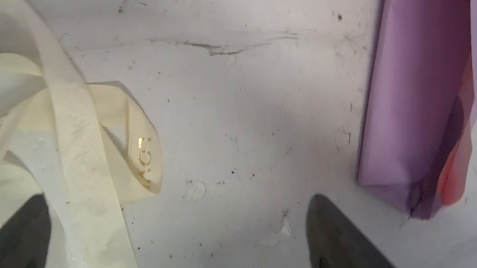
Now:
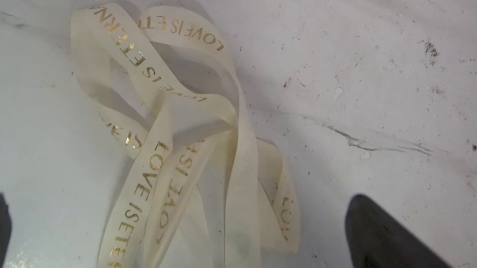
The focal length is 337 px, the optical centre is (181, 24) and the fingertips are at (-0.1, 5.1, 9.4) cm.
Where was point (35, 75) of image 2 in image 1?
out of view
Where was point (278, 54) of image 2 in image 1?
out of view
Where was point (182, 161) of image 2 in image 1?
out of view
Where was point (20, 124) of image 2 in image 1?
out of view
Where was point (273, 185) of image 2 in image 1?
[124, 130]
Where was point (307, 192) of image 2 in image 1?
[169, 120]
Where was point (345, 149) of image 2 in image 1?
[207, 61]
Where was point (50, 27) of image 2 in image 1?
out of view
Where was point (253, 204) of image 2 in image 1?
[100, 160]
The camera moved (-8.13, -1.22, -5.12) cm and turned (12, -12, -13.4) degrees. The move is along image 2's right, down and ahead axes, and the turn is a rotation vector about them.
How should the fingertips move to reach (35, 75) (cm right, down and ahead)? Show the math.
Same point in image 1: out of view, so can't triangulate
Depth by eye ≈ 22.0 cm
Right of the camera ≈ -9.6 cm
Down from the camera ≈ 3.1 cm
Offset = (right, down, depth) − fingertips = (-9.6, 3.1, 22.0) − (-0.1, 5.1, 9.4) = (-9.5, -2.0, 12.6) cm
Between the fingers? no
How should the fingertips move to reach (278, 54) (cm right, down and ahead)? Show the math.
Same point in image 1: out of view, so can't triangulate
Depth by eye ≈ 27.8 cm
Right of the camera ≈ 8.0 cm
Down from the camera ≈ 2.3 cm
Offset = (right, down, depth) − fingertips = (8.0, 2.3, 27.8) − (-0.1, 5.1, 9.4) = (8.1, -2.8, 18.4) cm
Between the fingers? no
